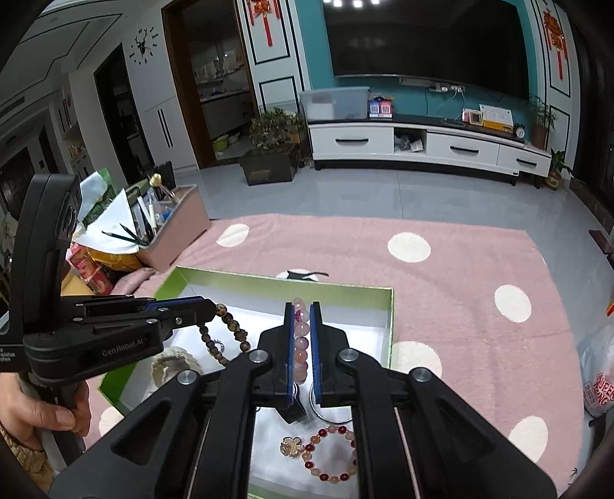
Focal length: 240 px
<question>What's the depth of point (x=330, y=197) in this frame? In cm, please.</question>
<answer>143 cm</answer>
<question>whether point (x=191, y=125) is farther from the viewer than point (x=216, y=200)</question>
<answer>yes</answer>
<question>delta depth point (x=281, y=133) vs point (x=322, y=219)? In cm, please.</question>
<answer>129 cm</answer>
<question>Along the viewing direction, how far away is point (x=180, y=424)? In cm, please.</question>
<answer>4 cm</answer>
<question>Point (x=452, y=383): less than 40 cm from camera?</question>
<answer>yes</answer>
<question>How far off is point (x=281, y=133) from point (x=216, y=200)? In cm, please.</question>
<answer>74 cm</answer>
